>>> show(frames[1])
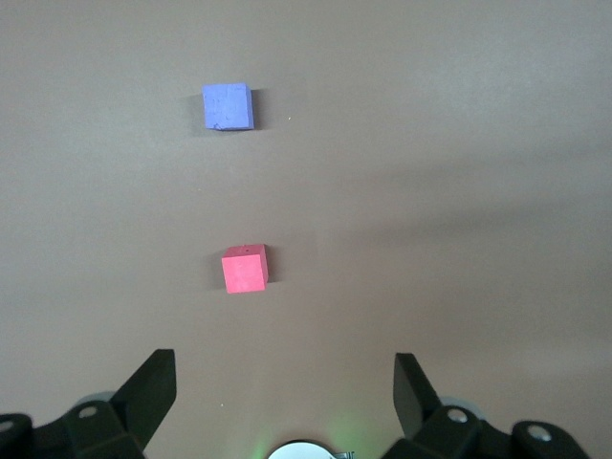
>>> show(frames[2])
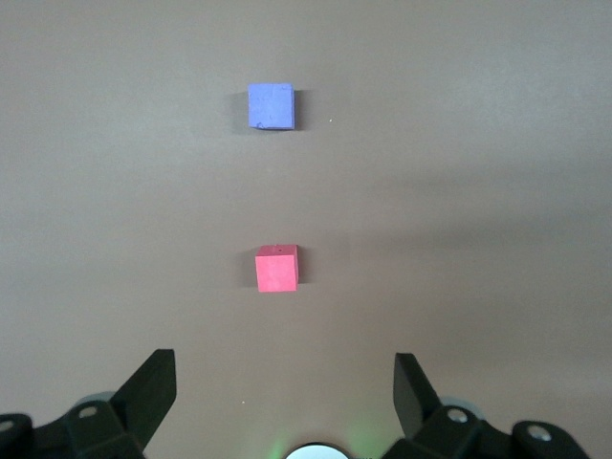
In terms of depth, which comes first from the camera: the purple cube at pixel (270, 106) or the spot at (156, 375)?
the spot at (156, 375)
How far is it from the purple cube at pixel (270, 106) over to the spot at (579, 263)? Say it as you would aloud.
five hundred sixty-seven millimetres
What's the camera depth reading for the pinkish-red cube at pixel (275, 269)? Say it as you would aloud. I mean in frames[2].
five hundred seventy-three millimetres
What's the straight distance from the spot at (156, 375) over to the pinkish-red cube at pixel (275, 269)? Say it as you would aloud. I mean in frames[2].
four hundred forty-one millimetres
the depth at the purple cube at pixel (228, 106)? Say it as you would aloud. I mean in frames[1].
five hundred fifteen millimetres
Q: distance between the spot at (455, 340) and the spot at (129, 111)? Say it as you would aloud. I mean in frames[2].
six hundred sixty-nine millimetres
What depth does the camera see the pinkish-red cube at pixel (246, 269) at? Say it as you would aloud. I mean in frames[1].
five hundred seventy-one millimetres
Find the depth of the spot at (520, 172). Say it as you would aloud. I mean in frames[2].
five hundred eighty-five millimetres
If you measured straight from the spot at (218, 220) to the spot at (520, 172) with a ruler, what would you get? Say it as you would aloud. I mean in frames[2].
four hundred ninety-four millimetres
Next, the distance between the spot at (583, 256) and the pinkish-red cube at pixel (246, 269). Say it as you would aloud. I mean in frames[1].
five hundred seventy-nine millimetres
